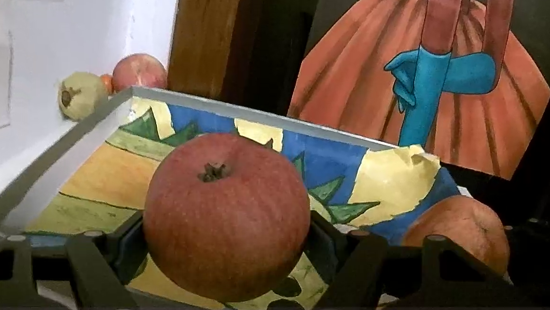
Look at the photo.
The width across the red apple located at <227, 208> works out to 2 inches.
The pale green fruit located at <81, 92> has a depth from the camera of 13 inches.
